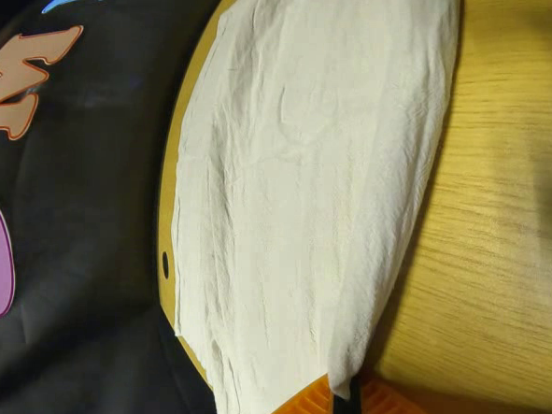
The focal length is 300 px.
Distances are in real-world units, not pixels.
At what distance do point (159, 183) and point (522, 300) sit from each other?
0.674m

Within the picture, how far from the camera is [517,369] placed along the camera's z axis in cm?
6.0

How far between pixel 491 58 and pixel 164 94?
676 millimetres

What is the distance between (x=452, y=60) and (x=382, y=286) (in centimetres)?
10.5

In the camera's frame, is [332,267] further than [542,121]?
Yes

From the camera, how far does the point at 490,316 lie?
2.88 inches

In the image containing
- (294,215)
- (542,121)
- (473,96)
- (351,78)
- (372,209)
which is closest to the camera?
(542,121)

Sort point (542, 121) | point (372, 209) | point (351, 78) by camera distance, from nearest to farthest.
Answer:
point (542, 121)
point (372, 209)
point (351, 78)

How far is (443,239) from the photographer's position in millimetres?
92

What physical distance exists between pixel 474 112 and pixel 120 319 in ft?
2.317

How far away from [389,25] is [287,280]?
16.6cm

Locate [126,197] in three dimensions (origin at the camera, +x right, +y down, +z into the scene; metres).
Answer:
(-0.324, -0.034, 0.589)

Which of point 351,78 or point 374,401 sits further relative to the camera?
point 351,78

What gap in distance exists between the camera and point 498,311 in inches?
2.80

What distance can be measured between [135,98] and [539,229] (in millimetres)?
699

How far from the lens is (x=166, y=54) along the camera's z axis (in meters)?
0.585

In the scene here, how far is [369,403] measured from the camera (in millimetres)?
89

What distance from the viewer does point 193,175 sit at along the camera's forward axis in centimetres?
33.1

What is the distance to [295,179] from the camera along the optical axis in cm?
16.7

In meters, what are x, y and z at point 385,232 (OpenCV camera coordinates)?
(0.040, 0.010, 0.105)

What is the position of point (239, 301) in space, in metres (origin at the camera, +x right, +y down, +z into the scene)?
(-0.031, 0.081, 0.221)

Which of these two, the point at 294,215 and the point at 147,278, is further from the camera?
the point at 147,278

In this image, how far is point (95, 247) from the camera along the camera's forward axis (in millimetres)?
542
